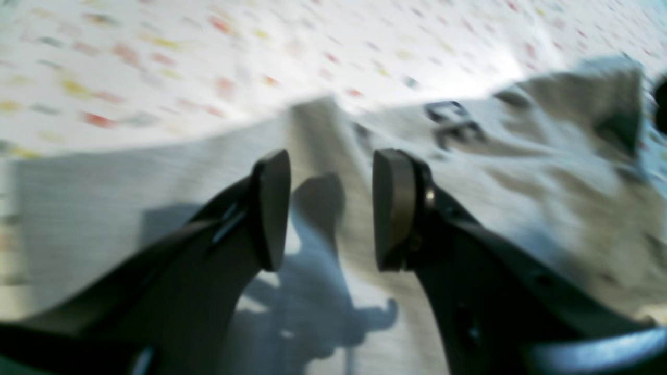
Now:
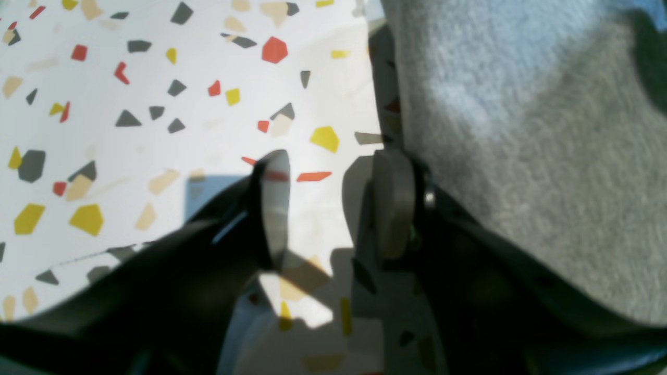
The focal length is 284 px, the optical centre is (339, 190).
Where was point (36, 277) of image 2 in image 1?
out of view
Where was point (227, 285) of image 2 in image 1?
on the gripper
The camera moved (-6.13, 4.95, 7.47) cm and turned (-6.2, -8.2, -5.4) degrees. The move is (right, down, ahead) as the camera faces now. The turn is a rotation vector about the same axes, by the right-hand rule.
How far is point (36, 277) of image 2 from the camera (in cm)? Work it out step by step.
In image 1: out of view, so can't triangulate
Estimated depth ≈ 10.3 cm
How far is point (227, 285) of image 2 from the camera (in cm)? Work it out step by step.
In image 1: it moves with the camera, so can't triangulate
Estimated depth ≈ 8.0 cm
